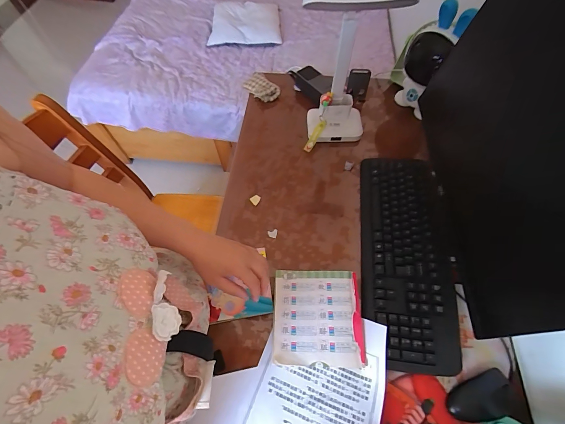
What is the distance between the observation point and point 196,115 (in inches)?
53.31

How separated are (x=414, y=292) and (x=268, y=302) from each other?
10.69 inches

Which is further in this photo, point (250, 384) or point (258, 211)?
point (258, 211)

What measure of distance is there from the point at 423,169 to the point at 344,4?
38.8 centimetres

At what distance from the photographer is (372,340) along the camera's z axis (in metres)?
0.489

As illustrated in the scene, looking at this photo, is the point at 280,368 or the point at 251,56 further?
the point at 251,56

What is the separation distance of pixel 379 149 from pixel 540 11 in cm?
44.2

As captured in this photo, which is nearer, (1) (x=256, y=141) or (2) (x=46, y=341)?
(2) (x=46, y=341)

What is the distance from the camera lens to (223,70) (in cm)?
145.1

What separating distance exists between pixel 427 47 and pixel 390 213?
0.398 meters

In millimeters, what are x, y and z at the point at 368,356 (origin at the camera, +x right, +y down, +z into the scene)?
(148, 248, 488)

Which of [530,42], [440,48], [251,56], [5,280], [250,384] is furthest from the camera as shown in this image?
[251,56]

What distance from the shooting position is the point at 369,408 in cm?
45.8

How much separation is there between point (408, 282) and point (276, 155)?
426 millimetres

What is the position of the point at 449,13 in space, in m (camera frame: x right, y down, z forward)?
(0.354, -0.420, 0.602)

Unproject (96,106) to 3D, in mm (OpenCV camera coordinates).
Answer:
(-926, -525, 1414)

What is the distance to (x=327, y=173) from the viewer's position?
0.702m

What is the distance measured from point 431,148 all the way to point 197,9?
188.1 cm

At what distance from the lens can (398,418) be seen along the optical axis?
18.08 inches

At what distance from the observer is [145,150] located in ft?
5.504

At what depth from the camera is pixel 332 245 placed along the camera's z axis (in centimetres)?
60.7

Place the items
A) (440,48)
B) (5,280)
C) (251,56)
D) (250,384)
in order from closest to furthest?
(5,280), (250,384), (440,48), (251,56)

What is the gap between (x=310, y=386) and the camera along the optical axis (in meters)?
0.479
